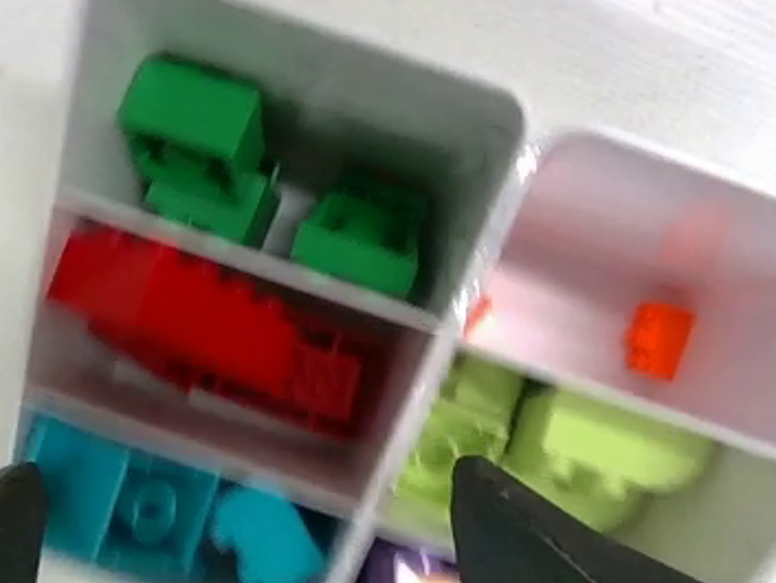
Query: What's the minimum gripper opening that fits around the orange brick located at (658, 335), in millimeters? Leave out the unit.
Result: 19
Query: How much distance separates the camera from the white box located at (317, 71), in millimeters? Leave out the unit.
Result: 194
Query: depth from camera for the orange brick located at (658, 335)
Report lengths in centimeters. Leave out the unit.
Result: 28.9
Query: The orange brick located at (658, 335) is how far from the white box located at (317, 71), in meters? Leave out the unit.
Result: 0.161
